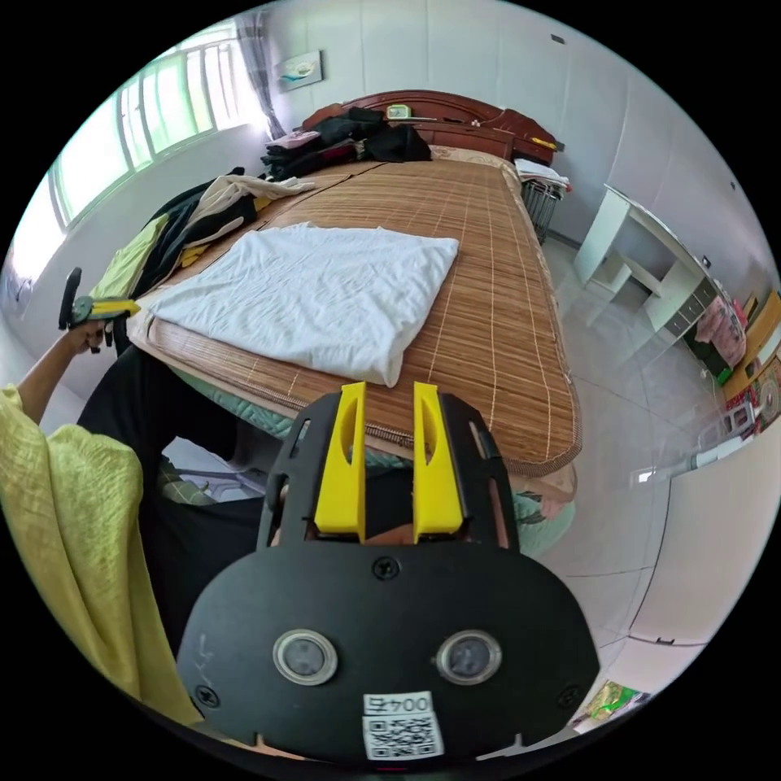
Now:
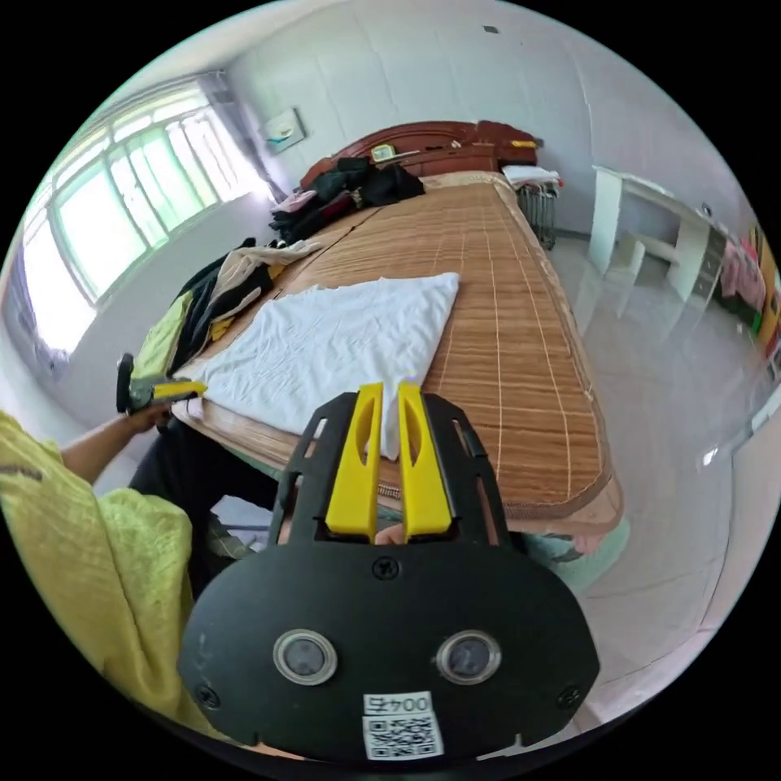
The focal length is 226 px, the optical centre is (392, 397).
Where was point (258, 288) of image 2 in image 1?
[240, 217]
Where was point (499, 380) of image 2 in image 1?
[492, 347]
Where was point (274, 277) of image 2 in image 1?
[259, 209]
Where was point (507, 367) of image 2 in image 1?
[499, 337]
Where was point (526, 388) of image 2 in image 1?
[516, 358]
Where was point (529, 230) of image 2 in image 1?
[529, 222]
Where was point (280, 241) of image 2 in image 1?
[269, 176]
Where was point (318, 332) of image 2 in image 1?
[306, 267]
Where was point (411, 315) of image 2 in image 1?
[409, 267]
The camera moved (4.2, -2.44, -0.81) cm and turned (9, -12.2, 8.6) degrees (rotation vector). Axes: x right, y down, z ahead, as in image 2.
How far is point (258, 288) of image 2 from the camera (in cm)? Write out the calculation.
In image 1: (240, 217)
Lens distortion: too large to triangulate
Depth by eye ~ 65.7 cm
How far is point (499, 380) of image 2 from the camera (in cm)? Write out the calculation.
In image 1: (492, 347)
Lens distortion: small
Without the rotation = (492, 347) rotated by (-9, 12.2, -8.6) degrees = (545, 360)
Parallax in x = 545 - 499 = 46 px
Pixels from centre = 545 - 392 = 153 px
Depth = (focal length * move right - pixels from centre * move ahead) / parallax = (226 * 4.2 - 153 * (-0.81)) / 46 = (949.2 - (-123.93)) / 46 = 1073.13 / 46 = 23.3 cm
